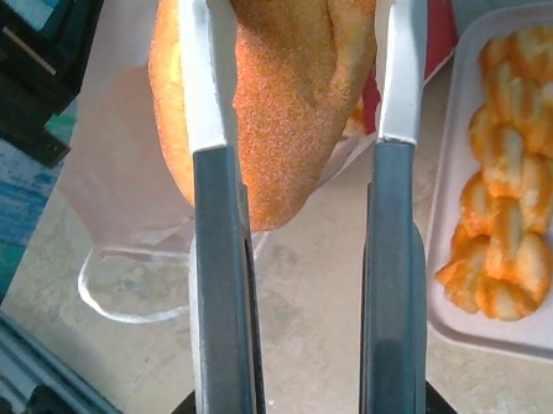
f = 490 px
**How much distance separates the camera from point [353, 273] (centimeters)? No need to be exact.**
approx. 40 centimeters

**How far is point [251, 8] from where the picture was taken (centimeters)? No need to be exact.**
approx. 12 centimeters

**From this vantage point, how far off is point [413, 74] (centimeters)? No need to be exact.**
approx. 9 centimeters

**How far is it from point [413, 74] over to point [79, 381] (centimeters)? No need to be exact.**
approx. 56 centimeters

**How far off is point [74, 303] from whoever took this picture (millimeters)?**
approx. 582 millimeters

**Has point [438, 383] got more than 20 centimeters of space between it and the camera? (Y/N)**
Y

